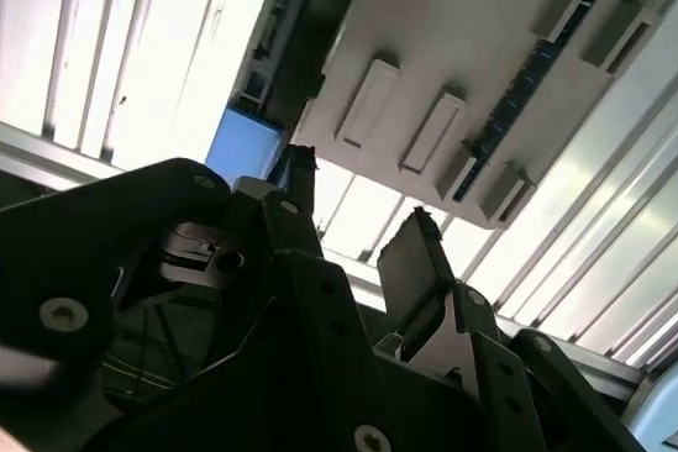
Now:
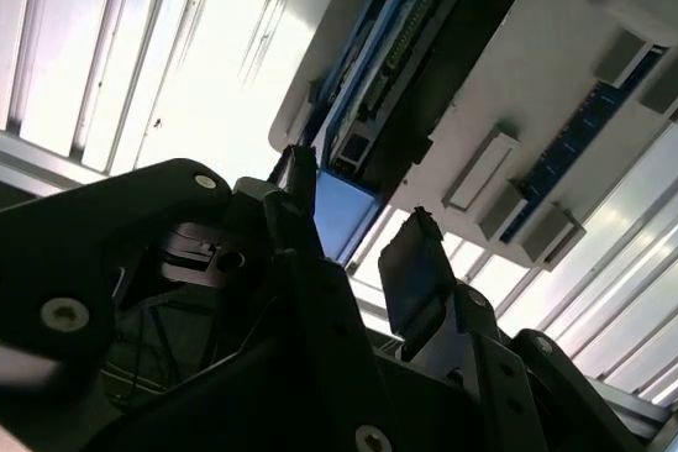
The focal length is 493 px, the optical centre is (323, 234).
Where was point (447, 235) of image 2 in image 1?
[408, 199]
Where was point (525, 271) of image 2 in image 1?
[488, 233]
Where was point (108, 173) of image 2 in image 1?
[79, 150]
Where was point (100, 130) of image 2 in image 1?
[68, 109]
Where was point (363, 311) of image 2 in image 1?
hidden
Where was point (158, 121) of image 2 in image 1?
[124, 98]
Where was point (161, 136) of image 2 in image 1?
[127, 113]
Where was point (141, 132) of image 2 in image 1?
[107, 110]
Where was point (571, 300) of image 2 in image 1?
[536, 261]
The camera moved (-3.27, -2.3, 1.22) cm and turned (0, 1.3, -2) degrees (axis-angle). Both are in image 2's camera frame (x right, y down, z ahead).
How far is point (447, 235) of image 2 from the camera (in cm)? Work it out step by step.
In image 1: (408, 199)
Lens distortion: small
Corrected for the turn = (408, 199) rotated by (0, -1.3, 2) degrees = (398, 202)
Parallax in x = 398 - 447 = -49 px
Pixels from centre = 398 - 323 = 75 px
Depth = (focal length × move right - pixels from centre × move ahead) / parallax = (493 × (-3.27) - 75 × 1.22) / (-49) = (-1612.11 - 91.5) / (-49) = -1703.61 / (-49) = 34.8 cm
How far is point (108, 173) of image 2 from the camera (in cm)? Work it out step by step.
In image 1: (79, 150)
Lens distortion: small
Corrected for the turn = (79, 150) rotated by (0, -1.3, 2) degrees = (68, 140)
Parallax in x = 68 - 108 = -40 px
Pixels from centre = 68 - 323 = -255 px
Depth = (focal length × move right - pixels from centre × move ahead) / parallax = (493 × (-3.27) - (-255) × 1.22) / (-40) = (-1612.11 - (-311.1)) / (-40) = -1301.01 / (-40) = 32.5 cm
